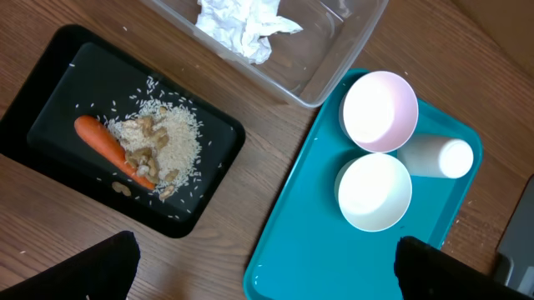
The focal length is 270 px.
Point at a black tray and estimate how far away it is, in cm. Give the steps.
Position in the image: (86, 74)
Edges: (85, 193), (157, 73)
Apparent size = √((157 − 85)² + (193 − 73)²) = 140 px
Physical size ≈ 19.8 cm
Distance from the camera = focal length × physical size / apparent size = 270 × 19.8 / 140 = 38.2 cm
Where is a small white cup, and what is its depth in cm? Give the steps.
Position in the image: (373, 182)
Edges: (361, 156), (388, 227)
Apparent size = √((388 − 361)² + (227 − 156)²) = 76 px
Physical size ≈ 11.9 cm
Distance from the camera = focal length × physical size / apparent size = 270 × 11.9 / 76 = 42.3 cm
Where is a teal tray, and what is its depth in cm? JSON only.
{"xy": [319, 259], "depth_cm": 45.1}
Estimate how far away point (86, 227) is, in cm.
38.9
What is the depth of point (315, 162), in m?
0.437
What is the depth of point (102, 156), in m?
0.381
